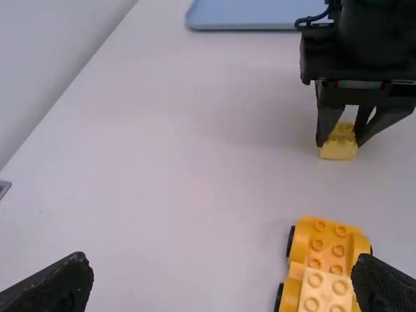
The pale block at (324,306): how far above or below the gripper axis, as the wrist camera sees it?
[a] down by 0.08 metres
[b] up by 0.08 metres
a
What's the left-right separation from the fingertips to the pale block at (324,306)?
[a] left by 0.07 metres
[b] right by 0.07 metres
b
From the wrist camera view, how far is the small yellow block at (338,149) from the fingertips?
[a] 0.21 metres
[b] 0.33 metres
a
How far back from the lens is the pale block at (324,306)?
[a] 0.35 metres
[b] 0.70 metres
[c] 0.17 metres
c
